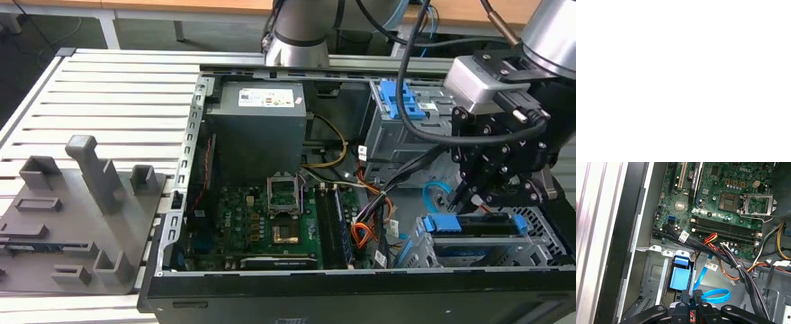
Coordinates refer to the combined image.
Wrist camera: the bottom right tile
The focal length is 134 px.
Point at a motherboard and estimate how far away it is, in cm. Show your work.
Pixel: (727, 206)
Edges: (662, 190), (766, 212)
Size in the image = sqrt((766 - 662)**2 + (212 - 190)**2) = 106 px
Real size ~ 24.1 cm
Depth = focal length * real size / size in the image = 134 * 24.1 / 106 = 30.5 cm
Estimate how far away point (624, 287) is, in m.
0.154
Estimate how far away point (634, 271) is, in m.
0.242
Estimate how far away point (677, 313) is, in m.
0.099
